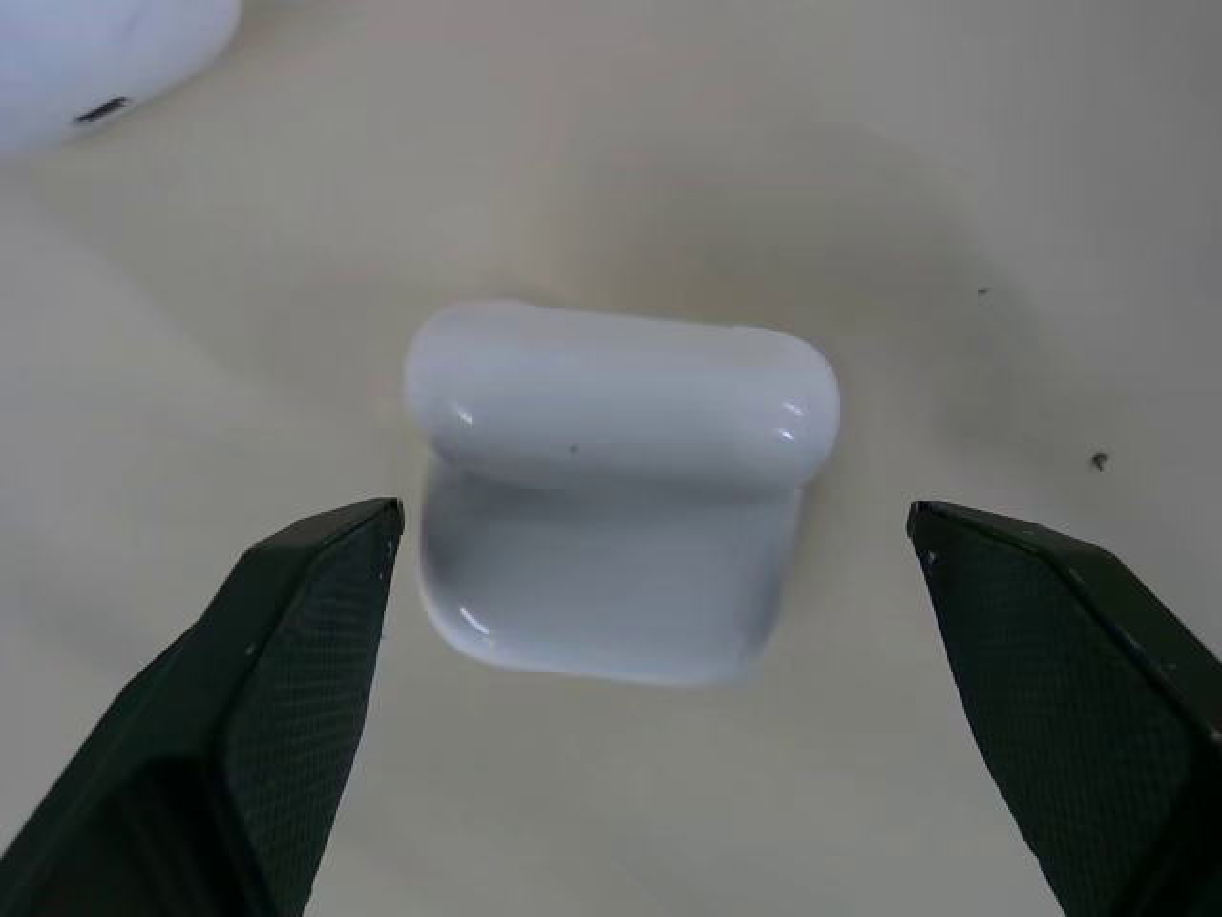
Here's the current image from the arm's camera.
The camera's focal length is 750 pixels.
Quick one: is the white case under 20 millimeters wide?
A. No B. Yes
A
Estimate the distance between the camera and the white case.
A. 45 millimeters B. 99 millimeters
B
